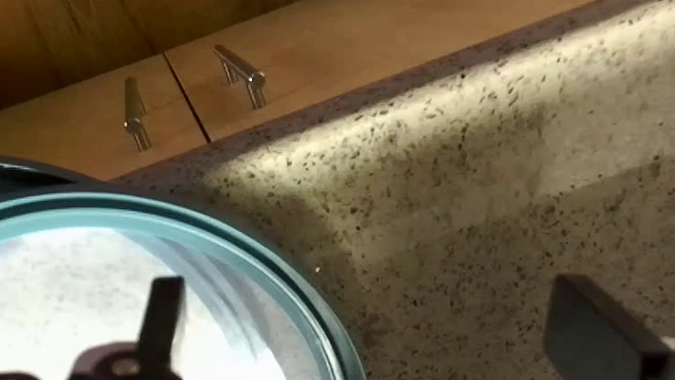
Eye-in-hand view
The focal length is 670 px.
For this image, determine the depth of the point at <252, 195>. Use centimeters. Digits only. 30.9
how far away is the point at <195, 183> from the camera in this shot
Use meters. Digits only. 0.300
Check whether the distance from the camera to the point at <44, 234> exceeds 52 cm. Nope
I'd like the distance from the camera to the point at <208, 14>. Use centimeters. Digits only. 109.6
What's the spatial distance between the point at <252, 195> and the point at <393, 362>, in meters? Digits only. 0.123
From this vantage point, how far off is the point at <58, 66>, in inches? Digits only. 41.1
